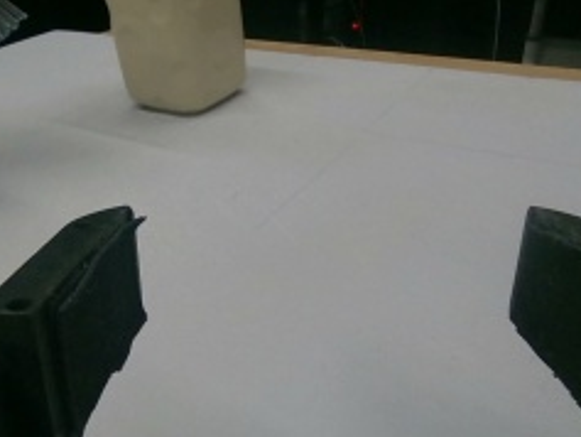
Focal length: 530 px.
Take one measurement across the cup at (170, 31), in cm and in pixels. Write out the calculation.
True size ≈ 9.5 cm
Edge pixels: (114, 38), (240, 23)
Size in the image = √((240 − 114)² + (38 − 23)²) = 127 px
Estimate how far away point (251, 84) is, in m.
0.464
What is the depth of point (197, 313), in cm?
22.3
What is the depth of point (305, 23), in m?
1.858
